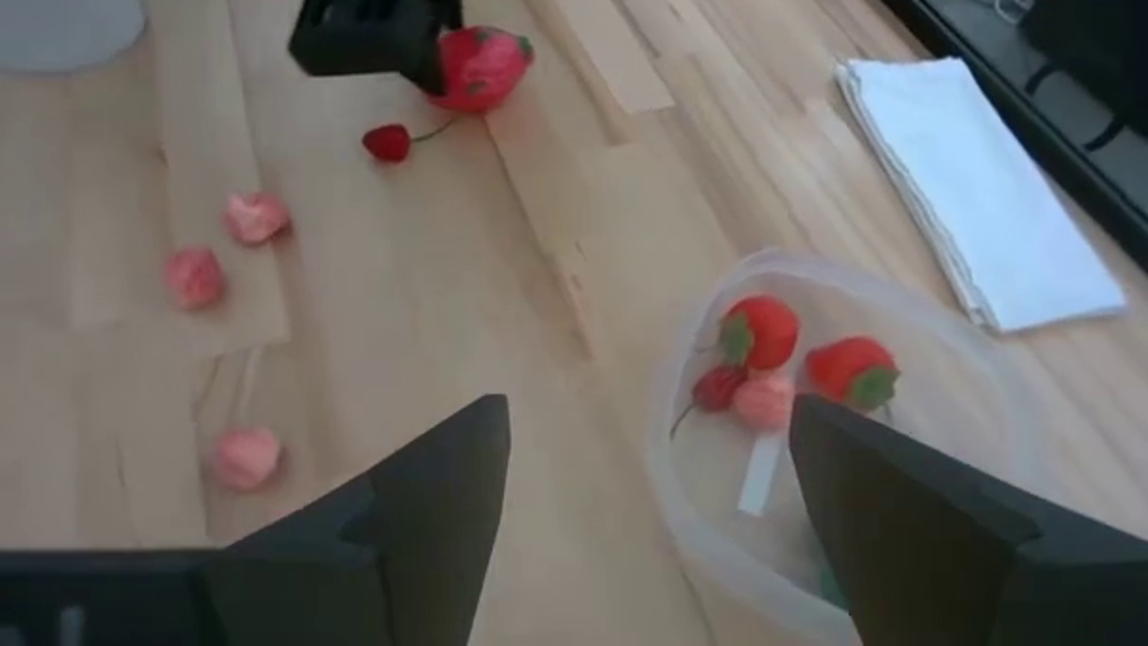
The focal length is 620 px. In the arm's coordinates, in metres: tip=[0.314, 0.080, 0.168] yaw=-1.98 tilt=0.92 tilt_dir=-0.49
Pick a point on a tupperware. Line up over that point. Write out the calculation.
Tupperware: at (915, 376)
Going straight down, the gripper lands at: (582, 573)
Offset right in the image ≈ 0.186 m
Offset up in the image ≈ 0.107 m
Image right, in the arm's axes = (cos(yaw), sin(yaw)) = (cos(-1.98), sin(-1.98)) = (-0.398, -0.917)
Image up, in the arm's axes = (-sin(yaw), cos(yaw)) = (0.917, -0.398)
Move = offset right × image right + offset up × image up = 0.186 × (-0.398, -0.917) + 0.107 × (0.917, -0.398) = (0.024, -0.213) m
New position = tip + move = (0.314, 0.080) + (0.024, -0.213) = (0.338, -0.133) m
Distance to move = √(0.024² + (-0.213)²) = 0.214 m
Lined up to begin with (within 0.02 m)? 0.214 ≥ 0.02, so no
